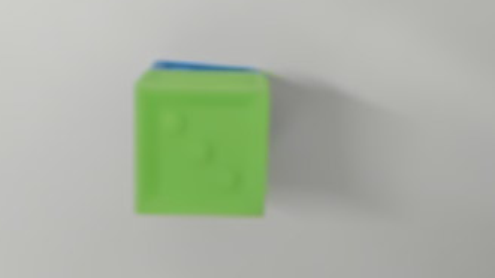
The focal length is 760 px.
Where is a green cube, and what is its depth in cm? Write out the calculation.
Pixel: (199, 115)
Endpoints: (136, 138), (266, 138)
Span in pixels = 266 - 136 = 130 px
Real span: about 5.2 cm
Distance = focal length * real span / span in pixels = 760 * 5.2 / 130 = 30.4 cm
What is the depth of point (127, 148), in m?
0.408
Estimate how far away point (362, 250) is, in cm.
42.4
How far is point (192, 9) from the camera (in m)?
0.389
